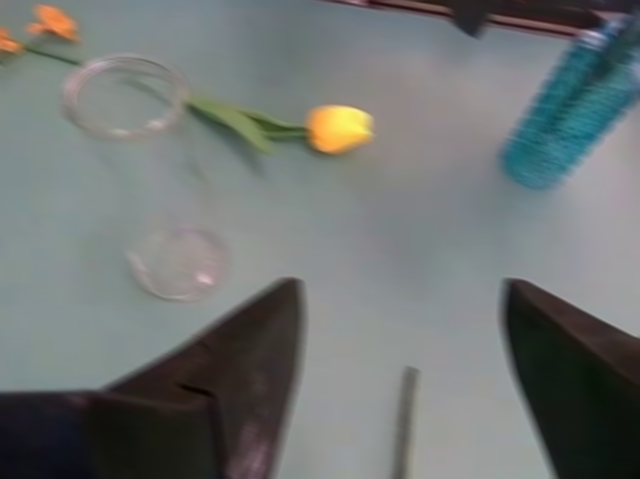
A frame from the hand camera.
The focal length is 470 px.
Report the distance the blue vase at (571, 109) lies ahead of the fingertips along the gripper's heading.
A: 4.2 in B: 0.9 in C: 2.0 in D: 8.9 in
D: 8.9 in
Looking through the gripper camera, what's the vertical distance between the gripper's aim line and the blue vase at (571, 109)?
0.6 in up
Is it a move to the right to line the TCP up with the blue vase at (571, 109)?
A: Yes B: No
A: Yes
